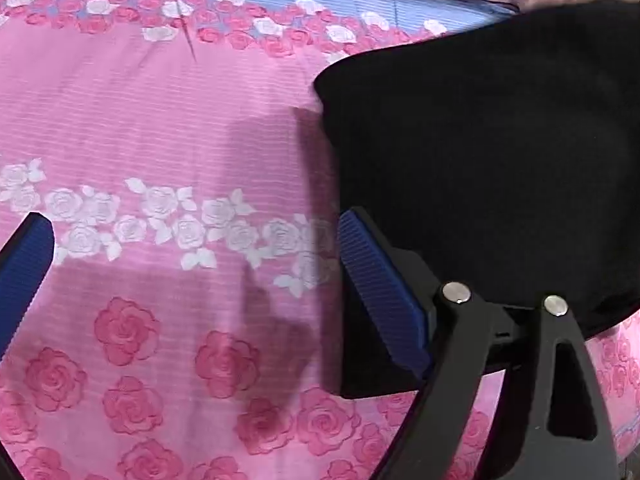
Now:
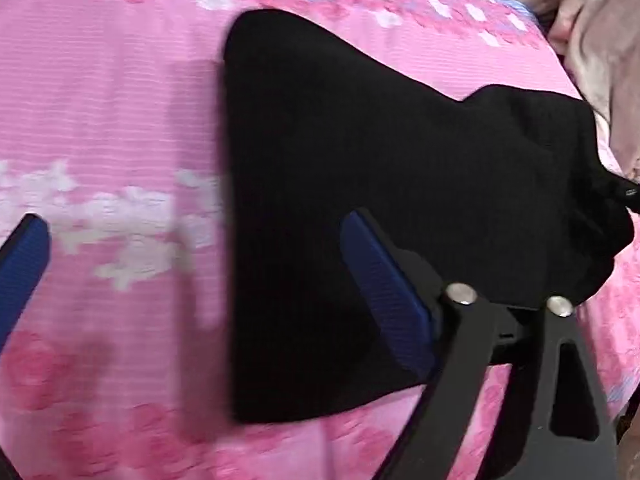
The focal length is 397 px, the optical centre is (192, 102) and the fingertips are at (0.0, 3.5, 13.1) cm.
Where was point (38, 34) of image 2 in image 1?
[195, 77]
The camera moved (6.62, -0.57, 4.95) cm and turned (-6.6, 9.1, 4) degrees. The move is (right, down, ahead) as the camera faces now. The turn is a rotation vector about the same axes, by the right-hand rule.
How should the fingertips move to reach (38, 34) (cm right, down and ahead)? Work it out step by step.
In image 1: (195, 77)
Lens distortion: too large to triangulate
Depth ≈ 29.5 cm
Right of the camera ≈ -12.2 cm
Down from the camera ≈ -5.4 cm
Offset = (right, down, depth) − fingertips = (-12.2, -5.4, 29.5) − (0.0, 3.5, 13.1) = (-12.2, -8.9, 16.4) cm
If I closed now, would that point be between the fingertips? no
